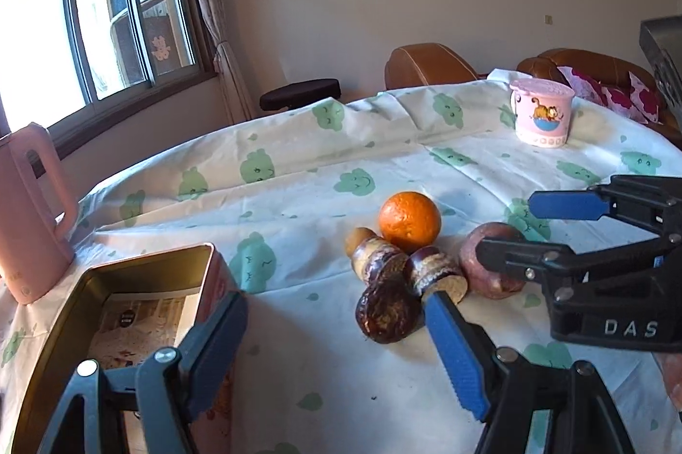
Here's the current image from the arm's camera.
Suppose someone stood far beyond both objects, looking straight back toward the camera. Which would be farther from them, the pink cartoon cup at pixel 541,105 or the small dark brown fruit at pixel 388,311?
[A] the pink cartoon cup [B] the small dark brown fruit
B

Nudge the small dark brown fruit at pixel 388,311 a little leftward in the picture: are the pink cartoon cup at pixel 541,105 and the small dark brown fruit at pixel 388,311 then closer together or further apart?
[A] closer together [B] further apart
B

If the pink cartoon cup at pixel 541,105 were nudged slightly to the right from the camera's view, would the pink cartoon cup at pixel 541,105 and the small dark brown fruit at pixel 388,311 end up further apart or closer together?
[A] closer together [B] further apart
B

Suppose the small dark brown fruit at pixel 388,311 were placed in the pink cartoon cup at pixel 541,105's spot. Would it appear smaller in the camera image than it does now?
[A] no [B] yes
B

